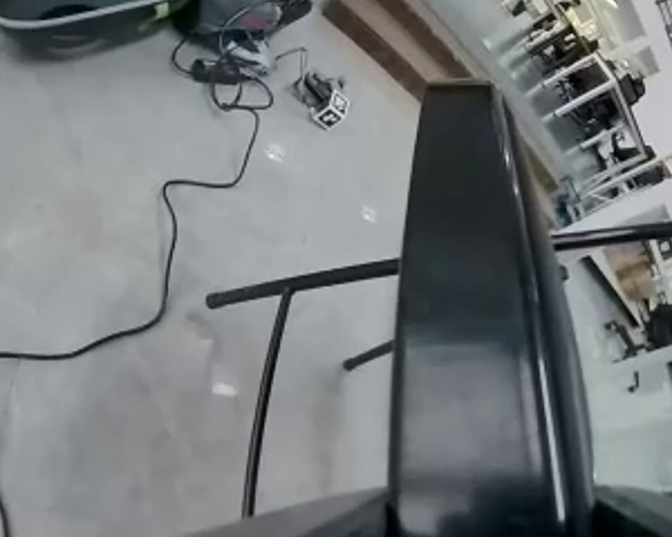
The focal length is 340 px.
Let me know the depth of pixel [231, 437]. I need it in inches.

About 22.4 in

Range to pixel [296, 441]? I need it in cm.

About 61.5 cm

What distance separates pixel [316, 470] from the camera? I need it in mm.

About 603 mm

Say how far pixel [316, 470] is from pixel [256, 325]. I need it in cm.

About 29.8 cm

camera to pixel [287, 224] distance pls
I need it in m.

About 0.838 m

